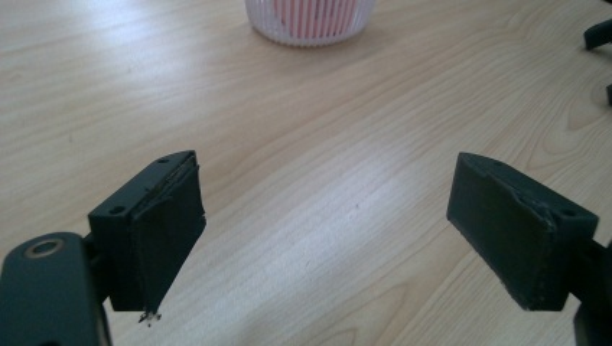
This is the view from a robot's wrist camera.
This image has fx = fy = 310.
Input: distance camera the spot at (97, 216)
(in m)
Output: It's roughly 0.066 meters from the lens.
Input: Determine whether the spot at (319, 299) or the spot at (132, 35) is closer to the camera.
Output: The closer one is the spot at (319, 299).
Input: closest to cam between the spot at (417, 170) and the spot at (565, 87)?
Output: The spot at (417, 170) is nearer the lens.
Input: How far does the camera sit from the spot at (342, 214)? (in m)
Output: Maybe 0.200 meters.
Input: Next, the distance between the spot at (417, 170) and the spot at (97, 216). (in m)
Output: About 0.203 meters.
Input: distance camera the spot at (100, 90)
(in m)
Output: I'd estimate 0.246 meters.
Input: Please estimate how far the spot at (565, 87) lies from the spot at (342, 214). (in m)
Output: ~0.273 meters
